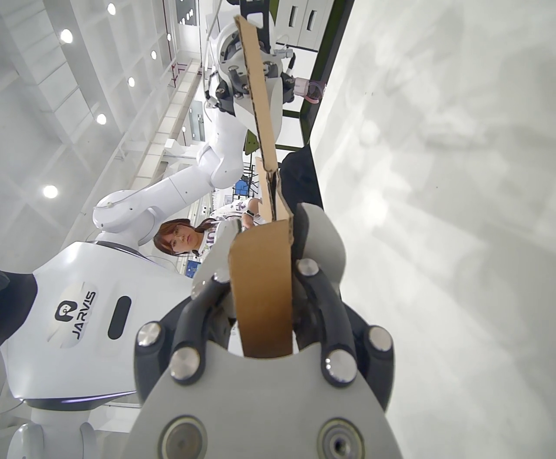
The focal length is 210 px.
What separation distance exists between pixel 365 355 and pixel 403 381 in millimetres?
255

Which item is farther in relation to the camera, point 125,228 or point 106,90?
point 106,90

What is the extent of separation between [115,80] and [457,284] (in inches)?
234.55

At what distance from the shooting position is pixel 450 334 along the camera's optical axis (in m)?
0.176

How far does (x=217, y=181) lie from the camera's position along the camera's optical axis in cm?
51.7

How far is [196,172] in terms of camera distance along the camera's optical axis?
0.511 metres

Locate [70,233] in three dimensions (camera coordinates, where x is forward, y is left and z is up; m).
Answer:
(3.709, 3.834, -0.299)

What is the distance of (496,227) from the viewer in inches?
5.71

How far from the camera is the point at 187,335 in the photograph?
0.209 ft

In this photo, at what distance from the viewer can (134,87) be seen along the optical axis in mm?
4673

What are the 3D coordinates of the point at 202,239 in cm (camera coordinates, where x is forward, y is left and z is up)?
(106.2, 36.4, -11.0)

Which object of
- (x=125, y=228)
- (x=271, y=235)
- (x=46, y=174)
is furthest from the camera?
(x=46, y=174)

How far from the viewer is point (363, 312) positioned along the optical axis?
32.1 centimetres

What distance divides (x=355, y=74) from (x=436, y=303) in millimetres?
379

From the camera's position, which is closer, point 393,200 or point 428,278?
point 428,278

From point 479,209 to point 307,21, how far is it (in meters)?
1.454

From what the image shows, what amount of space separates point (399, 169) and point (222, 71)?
23.5 cm

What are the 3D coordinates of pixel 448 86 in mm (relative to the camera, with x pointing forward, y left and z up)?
(186, -172, 127)

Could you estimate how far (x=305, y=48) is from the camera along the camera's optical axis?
1.217 meters

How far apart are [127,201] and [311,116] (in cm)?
91.4

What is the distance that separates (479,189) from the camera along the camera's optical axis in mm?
159

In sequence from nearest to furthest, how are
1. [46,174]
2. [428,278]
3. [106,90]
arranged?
[428,278] → [46,174] → [106,90]

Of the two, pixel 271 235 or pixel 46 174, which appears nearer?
pixel 271 235
